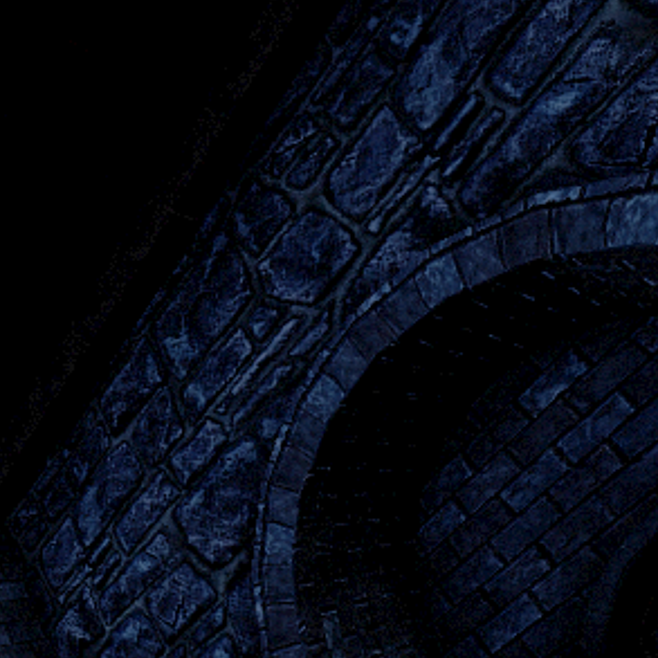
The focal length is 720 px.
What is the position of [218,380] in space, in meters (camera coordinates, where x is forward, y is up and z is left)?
(4.52, -0.34, 0.71)

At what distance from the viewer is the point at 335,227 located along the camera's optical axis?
4.20m

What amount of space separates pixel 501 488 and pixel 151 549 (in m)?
2.34

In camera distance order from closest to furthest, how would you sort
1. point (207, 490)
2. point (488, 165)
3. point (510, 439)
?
point (488, 165) → point (207, 490) → point (510, 439)

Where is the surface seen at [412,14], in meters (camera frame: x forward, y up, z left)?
(4.18, 1.59, -0.39)

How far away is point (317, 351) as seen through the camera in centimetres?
411

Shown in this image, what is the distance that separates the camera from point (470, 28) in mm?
3954

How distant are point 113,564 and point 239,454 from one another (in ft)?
4.68

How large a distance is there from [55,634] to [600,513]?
3966mm

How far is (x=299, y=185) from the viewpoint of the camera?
14.5 ft

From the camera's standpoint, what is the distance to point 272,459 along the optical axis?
13.3ft

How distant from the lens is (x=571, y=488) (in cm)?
445

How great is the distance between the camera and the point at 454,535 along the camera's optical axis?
479 cm

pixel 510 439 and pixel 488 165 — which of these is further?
pixel 510 439

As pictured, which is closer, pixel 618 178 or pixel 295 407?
pixel 618 178

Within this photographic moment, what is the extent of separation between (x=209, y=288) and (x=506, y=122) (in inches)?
78.1

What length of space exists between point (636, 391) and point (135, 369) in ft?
10.4

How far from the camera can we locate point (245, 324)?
447 centimetres

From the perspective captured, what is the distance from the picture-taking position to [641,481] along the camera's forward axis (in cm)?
425

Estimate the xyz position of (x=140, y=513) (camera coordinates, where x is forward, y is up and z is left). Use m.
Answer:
(4.72, -1.28, 1.31)

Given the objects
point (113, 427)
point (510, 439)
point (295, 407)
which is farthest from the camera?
point (113, 427)

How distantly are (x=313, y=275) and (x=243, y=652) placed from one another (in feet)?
7.40

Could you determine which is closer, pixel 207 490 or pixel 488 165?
pixel 488 165
